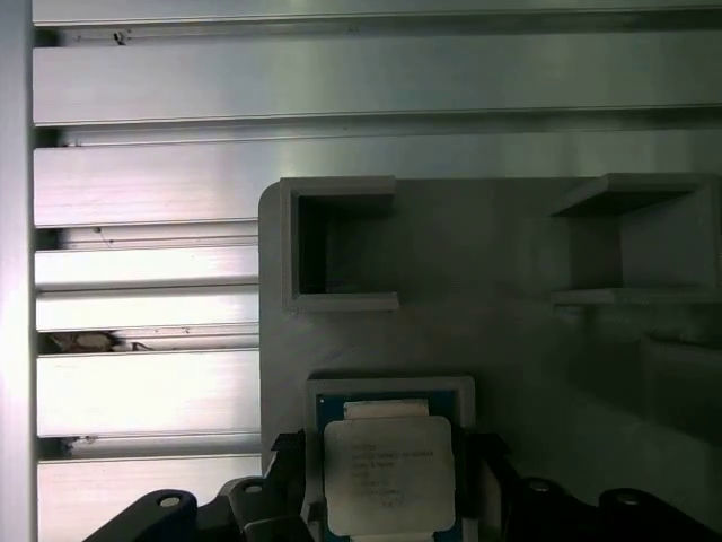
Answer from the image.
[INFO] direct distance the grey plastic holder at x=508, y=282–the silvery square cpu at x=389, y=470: 0.078 m.
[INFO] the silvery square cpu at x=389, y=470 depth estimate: 0.147 m.
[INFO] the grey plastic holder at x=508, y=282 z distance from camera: 0.164 m.
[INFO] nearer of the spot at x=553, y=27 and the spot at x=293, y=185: The spot at x=293, y=185.
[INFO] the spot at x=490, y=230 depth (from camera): 0.165 m.
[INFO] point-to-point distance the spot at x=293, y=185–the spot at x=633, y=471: 0.159 m.
